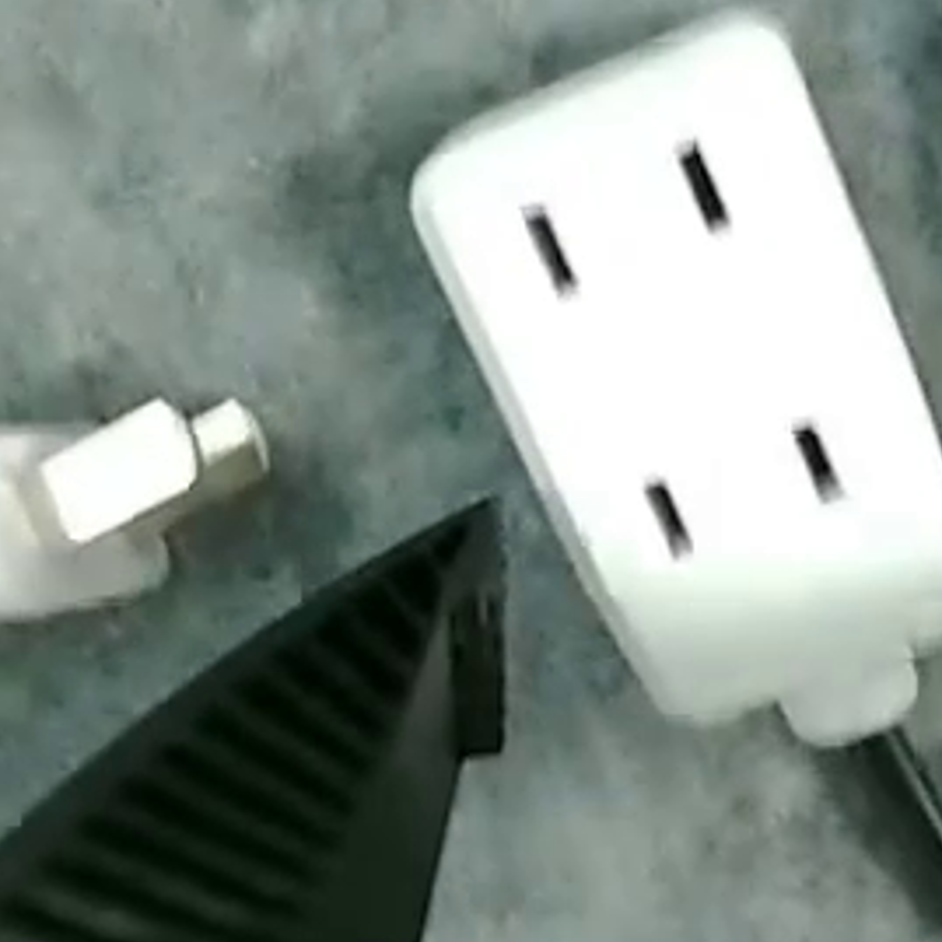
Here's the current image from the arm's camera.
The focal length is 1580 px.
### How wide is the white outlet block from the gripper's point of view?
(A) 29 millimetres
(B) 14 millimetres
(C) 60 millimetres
A

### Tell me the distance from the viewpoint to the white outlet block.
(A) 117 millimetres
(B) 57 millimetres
A

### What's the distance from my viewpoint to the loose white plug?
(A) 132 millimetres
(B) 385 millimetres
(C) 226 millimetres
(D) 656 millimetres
A

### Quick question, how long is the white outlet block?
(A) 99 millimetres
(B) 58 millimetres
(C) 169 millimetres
B

